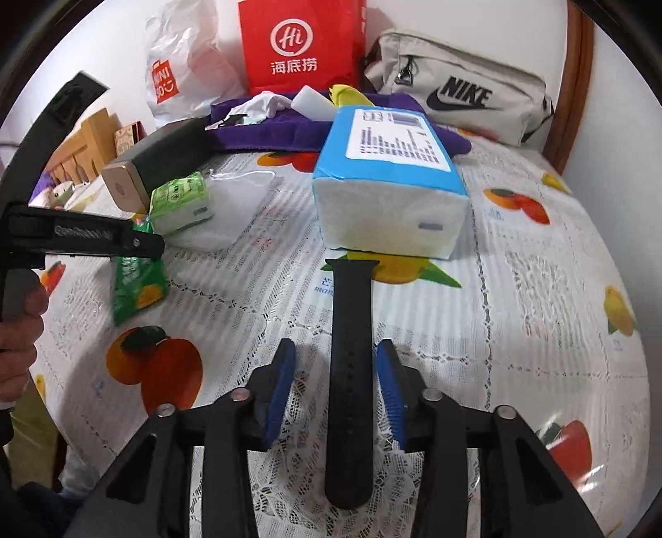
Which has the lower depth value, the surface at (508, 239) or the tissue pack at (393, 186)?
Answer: tissue pack at (393, 186)
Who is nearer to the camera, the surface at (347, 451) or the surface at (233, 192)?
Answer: surface at (347, 451)
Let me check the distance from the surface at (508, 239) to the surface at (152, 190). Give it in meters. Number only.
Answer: 0.343
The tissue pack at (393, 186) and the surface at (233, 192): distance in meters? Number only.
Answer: 0.161
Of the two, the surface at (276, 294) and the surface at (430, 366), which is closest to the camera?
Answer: surface at (430, 366)
